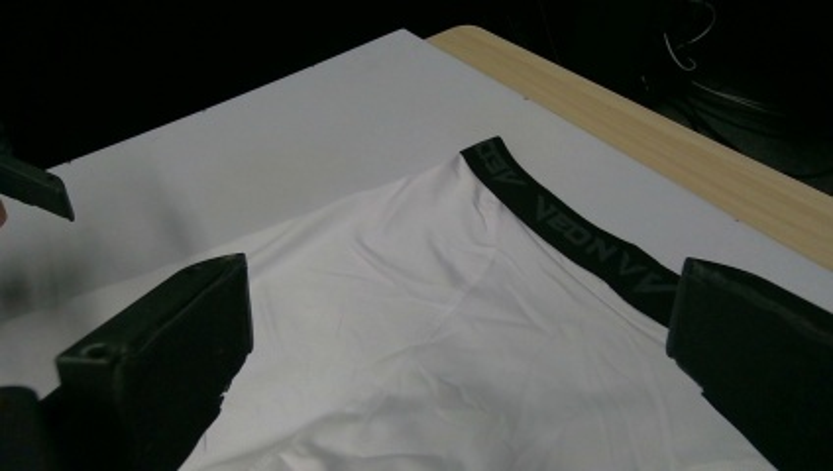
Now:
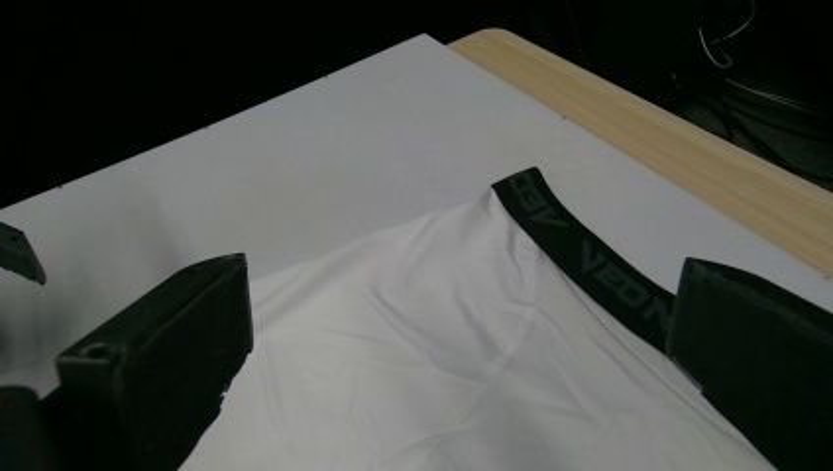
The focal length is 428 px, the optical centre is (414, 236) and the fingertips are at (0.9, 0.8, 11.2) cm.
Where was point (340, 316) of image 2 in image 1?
[327, 260]
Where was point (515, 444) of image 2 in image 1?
[476, 350]
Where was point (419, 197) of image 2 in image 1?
[396, 163]
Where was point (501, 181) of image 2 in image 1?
[469, 148]
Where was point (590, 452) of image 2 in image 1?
[537, 353]
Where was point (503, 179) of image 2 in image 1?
[470, 147]
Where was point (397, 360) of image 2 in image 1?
[378, 292]
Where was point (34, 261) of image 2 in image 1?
[67, 201]
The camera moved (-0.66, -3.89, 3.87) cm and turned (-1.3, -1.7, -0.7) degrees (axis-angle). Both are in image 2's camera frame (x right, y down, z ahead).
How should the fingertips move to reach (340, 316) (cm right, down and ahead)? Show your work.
In image 1: (327, 260)
Lens distortion: small
With the camera's turn undone = (327, 260) rotated by (1.3, 1.7, 0.7) degrees = (340, 249)
Parallax in y = 249 - 316 = -67 px
Pixels from centre = 249 - 236 = 13 px
Depth = (focal length · move down - pixels from centre · move ahead) / parallax = (428 · (-3.89) - 13 · 3.87) / (-67) = (-1664.92 - 50.31) / (-67) = -1715.23 / (-67) = 25.6 cm
Right of the camera = (x - centre x) · depth / focal length = (340 - 414) · 25.6 / 428 = -4.4 cm
Down from the camera = (y - centre y) · depth / focal length = (316 - 236) · 25.6 / 428 = 4.8 cm
Offset = (right, down, depth) - fingertips = (-4.4, 4.8, 25.6) - (0.9, 0.8, 11.2) = (-5.3, 4.0, 14.4) cm
Between the fingers? no
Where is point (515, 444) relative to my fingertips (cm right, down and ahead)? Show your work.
In image 1: (476, 350)
Lens distortion: small
With the camera's turn undone = (476, 350) rotated by (1.3, 1.7, 0.7) degrees = (487, 341)
Parallax in y = 341 - 444 = -103 px
Pixels from centre = 341 - 236 = 105 px
Depth = (focal length · move down - pixels from centre · move ahead) / parallax = (428 · (-3.89) - 105 · 3.87) / (-103) = (-1664.92 - 406.35) / (-103) = -2071.27 / (-103) = 20.1 cm
Right of the camera = (x - centre x) · depth / focal length = (515 - 414) · 20.1 / 428 = 4.7 cm
Down from the camera = (y - centre y) · depth / focal length = (444 - 236) · 20.1 / 428 = 9.8 cm
Offset = (right, down, depth) - fingertips = (4.7, 9.8, 20.1) - (0.9, 0.8, 11.2) = (3.8, 9.0, 8.9) cm
Between the fingers? no
